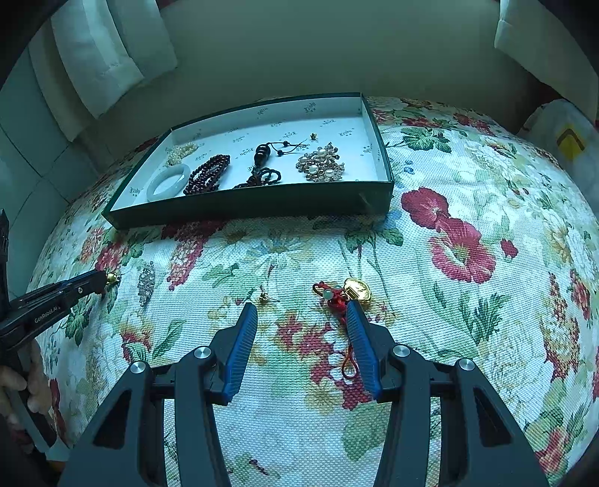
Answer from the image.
Q1. What's the spatial distance between the surface at column 213, row 233 and the surface at column 228, row 349? Use a full sentence.
A1. Going straight from the surface at column 213, row 233 to the surface at column 228, row 349 covers 14 centimetres.

Q2. From where this photo was taken, how far away is the surface at column 133, row 244? Use a full sentence.
A2. The camera is separated from the surface at column 133, row 244 by 21 centimetres.

Q3. Less than 39 centimetres from the camera: is that where the surface at column 158, row 239 is?
A3. Yes.

Q4. Which is closer to where the photo was taken from, the surface at column 459, row 283 or the surface at column 213, row 233? Use a full sentence.
A4. Checking the surface at column 459, row 283 against the surface at column 213, row 233, the one with less depth is the surface at column 459, row 283.

Q5. I need to know which is nearer the camera, the surface at column 228, row 349 or the surface at column 374, row 87. Use a full sentence.
A5. In this photo, of the surface at column 228, row 349 and the surface at column 374, row 87, the one closer to the camera is the surface at column 228, row 349.

Q6. What is the depth value of the surface at column 224, row 61? Use a full sentence.
A6. The distance from the camera to the surface at column 224, row 61 is 37 centimetres.

Q7. Say how far the surface at column 224, row 61 is from the surface at column 459, row 283. Use a full sentence.
A7. A straight line from the surface at column 224, row 61 to the surface at column 459, row 283 would be 60 centimetres long.

Q8. Tell me the distance between the surface at column 133, row 244 and the surface at column 374, row 87. Use a full sentence.
A8. Measured in 3D, the distance from the surface at column 133, row 244 to the surface at column 374, row 87 is 56 centimetres.

